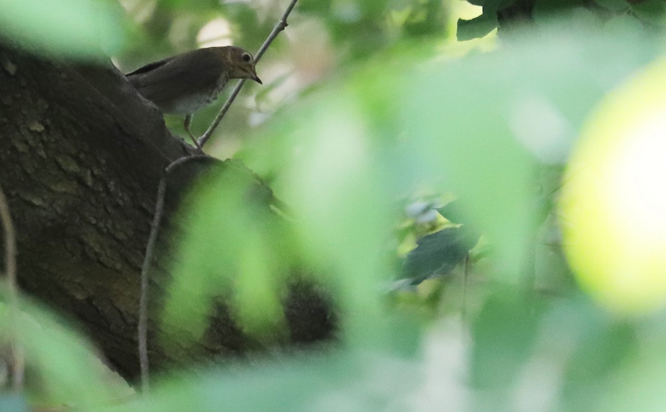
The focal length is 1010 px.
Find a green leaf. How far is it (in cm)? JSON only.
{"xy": [439, 253], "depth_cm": 108.0}
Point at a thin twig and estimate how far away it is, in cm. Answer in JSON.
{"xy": [147, 266], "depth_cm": 102.0}
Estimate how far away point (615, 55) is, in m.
0.686
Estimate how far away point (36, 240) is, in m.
1.209
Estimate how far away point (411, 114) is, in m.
0.684
